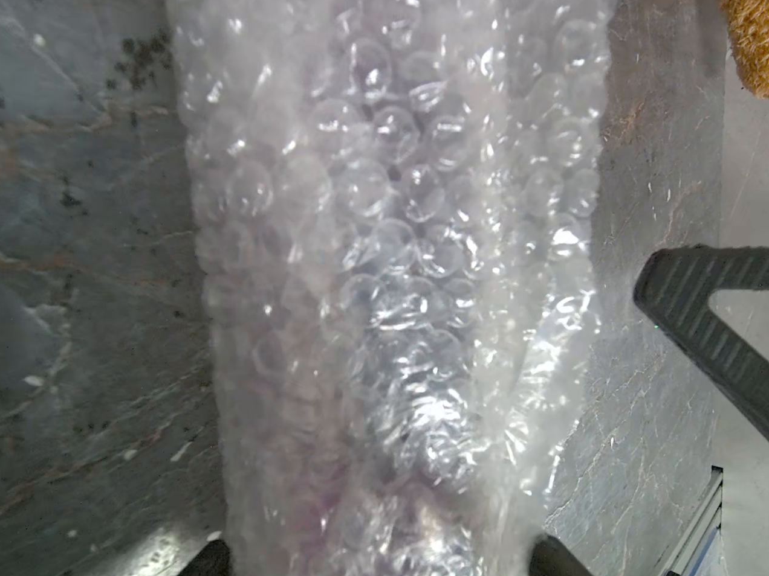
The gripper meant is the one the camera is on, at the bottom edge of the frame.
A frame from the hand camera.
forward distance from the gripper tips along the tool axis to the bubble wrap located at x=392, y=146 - 0.018m
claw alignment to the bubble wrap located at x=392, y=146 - right: 0.002m / up: 0.084m
